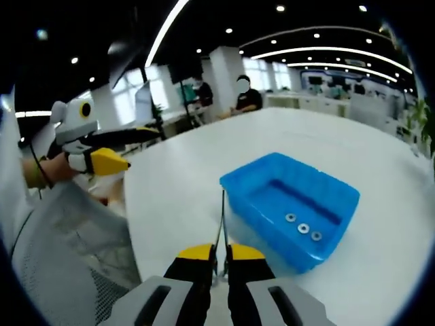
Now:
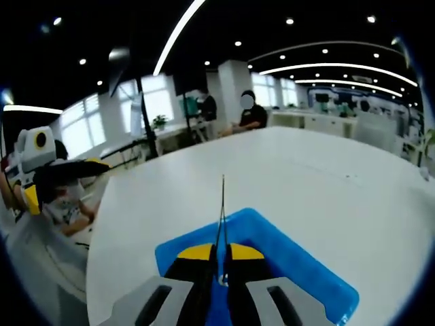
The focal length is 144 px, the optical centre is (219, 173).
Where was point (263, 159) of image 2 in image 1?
[268, 132]
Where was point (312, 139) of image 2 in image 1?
[307, 117]
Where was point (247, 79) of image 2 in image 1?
[239, 64]
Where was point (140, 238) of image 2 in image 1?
[181, 195]
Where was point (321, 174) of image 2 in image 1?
[318, 141]
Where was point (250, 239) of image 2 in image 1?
[275, 178]
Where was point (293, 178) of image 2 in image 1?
[296, 143]
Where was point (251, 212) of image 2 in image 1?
[275, 155]
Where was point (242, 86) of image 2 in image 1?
[235, 71]
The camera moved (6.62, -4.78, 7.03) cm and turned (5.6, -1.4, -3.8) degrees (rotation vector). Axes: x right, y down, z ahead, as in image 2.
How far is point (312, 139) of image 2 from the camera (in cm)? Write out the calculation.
Match in image 1: (307, 117)
Lens distortion: too large to triangulate
Estimated depth ≈ 61.3 cm
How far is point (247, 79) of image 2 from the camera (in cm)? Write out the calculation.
Match in image 1: (239, 64)
Lens distortion: too large to triangulate
Estimated depth ≈ 315.3 cm
